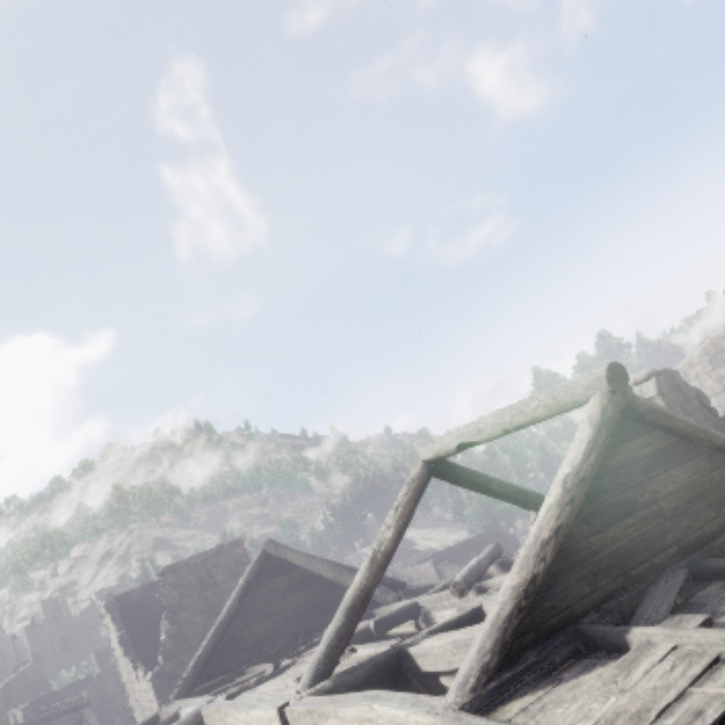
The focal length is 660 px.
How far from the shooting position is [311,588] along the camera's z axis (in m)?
21.1

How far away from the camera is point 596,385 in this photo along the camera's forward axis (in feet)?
31.9

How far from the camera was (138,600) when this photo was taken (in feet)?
103

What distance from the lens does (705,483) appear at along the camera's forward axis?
33.8 feet

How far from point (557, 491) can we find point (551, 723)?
3119mm

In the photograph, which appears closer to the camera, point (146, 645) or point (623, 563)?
point (623, 563)

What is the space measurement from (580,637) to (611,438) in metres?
2.94

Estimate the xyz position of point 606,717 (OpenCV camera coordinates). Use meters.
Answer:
(2.15, 3.23, 5.97)

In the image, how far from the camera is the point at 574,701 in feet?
21.1

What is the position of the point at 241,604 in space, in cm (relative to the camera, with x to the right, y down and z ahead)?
(-383, 763, 1963)

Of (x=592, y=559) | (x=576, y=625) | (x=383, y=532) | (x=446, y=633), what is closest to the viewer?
(x=576, y=625)

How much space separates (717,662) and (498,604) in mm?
2155

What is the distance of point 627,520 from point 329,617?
14078 mm

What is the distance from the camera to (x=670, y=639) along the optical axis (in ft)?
22.9

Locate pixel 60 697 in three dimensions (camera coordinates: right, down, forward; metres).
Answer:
(-35.81, 39.92, 71.64)

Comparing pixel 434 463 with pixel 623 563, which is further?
pixel 434 463

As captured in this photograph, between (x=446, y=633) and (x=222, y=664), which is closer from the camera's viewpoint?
(x=446, y=633)

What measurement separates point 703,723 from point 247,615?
16.3 metres

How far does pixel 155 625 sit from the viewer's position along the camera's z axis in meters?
31.2

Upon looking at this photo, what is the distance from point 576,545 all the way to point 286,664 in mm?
9382

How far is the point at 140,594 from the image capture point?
3156 centimetres

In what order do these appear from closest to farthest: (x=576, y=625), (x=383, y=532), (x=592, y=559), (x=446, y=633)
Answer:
1. (x=576, y=625)
2. (x=592, y=559)
3. (x=446, y=633)
4. (x=383, y=532)

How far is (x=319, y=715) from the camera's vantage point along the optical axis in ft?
29.5
